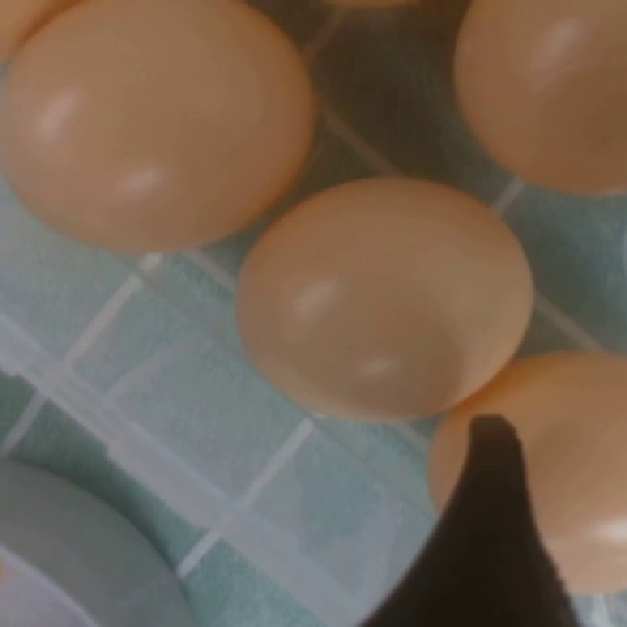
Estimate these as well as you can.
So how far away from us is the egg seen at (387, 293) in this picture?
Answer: Around 120 mm.
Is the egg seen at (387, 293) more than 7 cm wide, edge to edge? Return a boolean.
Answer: False
